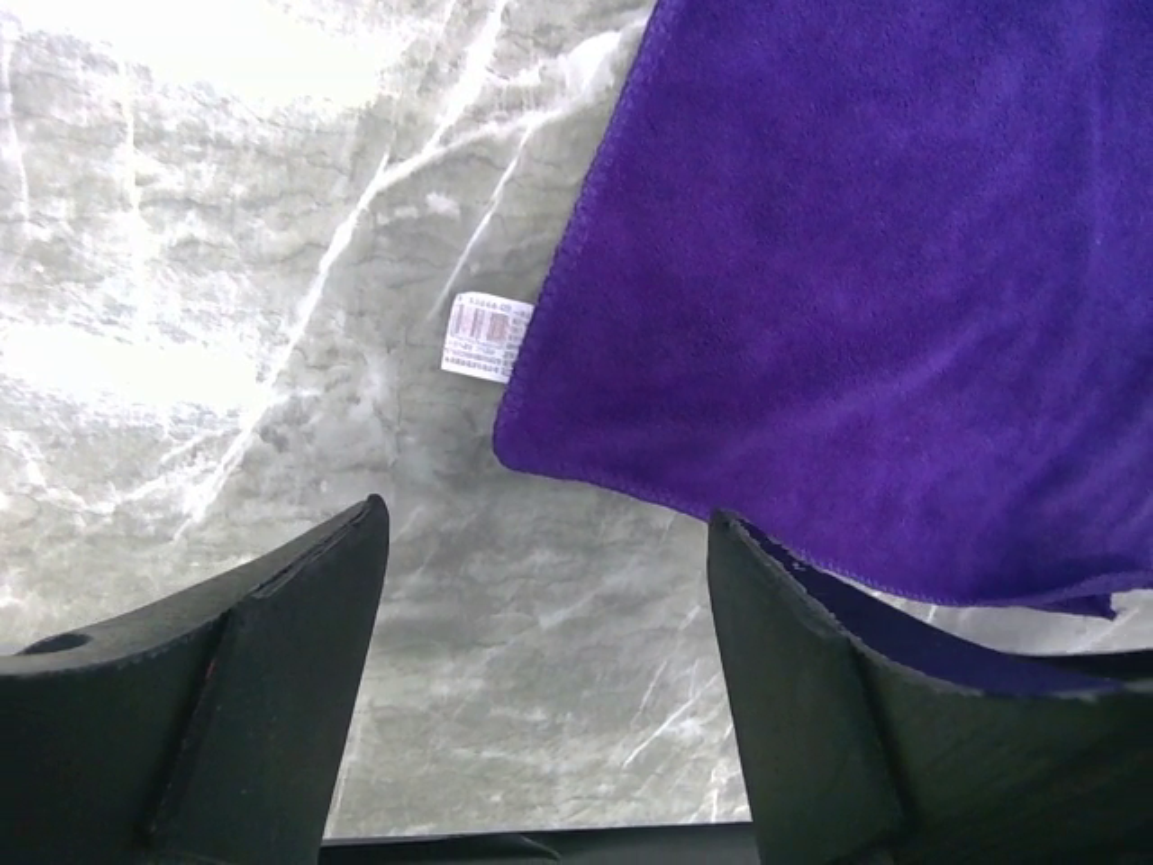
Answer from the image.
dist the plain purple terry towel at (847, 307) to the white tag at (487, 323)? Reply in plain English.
roughly 11.6 cm
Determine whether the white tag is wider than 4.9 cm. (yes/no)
No.
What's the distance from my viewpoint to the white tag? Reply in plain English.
Roughly 20.2 cm from the viewpoint.
